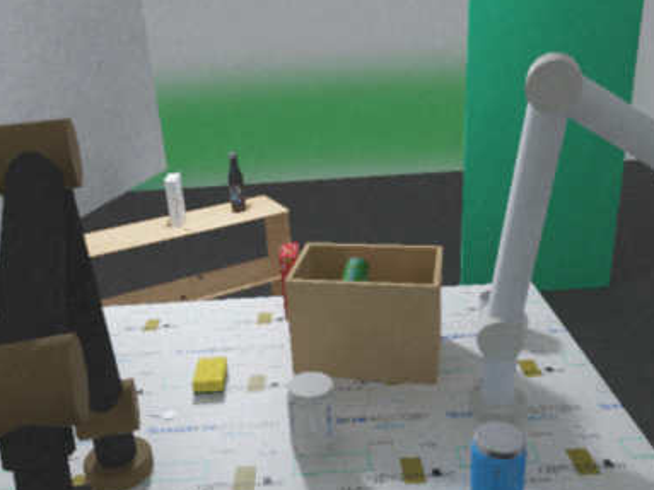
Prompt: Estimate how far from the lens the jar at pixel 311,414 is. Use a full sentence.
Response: The range from the camera to the jar at pixel 311,414 is 109.9 cm.

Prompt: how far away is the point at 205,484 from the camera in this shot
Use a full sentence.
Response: Looking through the camera, the point at 205,484 is about 108.8 cm away.

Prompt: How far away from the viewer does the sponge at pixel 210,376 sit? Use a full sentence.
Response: The camera's distance to the sponge at pixel 210,376 comes out to 133.5 cm.

